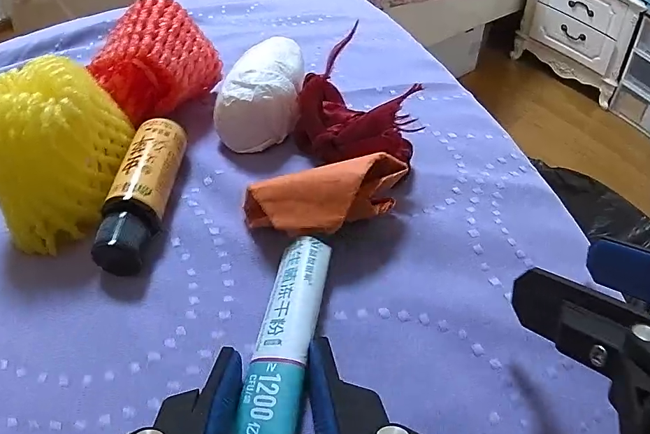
Quick one: depth of the white wad, in millimetres? Use a full sentence. It may not be in the frame, in which case answer 'N/A'.
Answer:
The distance between the lens and the white wad is 176 millimeters.
Locate a dark red crumple and estimate the distance from the camera (millimetres). It may not be in the frame, in which case answer 'N/A'.
Answer:
(x=351, y=125), 168 millimeters
Point to an orange paper wad. It may not be in the frame, in which case answer 'N/A'.
Answer:
(x=323, y=199)
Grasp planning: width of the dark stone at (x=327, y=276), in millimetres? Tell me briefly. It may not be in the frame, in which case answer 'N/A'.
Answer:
N/A
Locate the brown bottle and estimate the distance from the camera (millimetres). It may not be in the frame, in which case answer 'N/A'.
Answer:
(x=142, y=180), 154 millimeters
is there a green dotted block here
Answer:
No
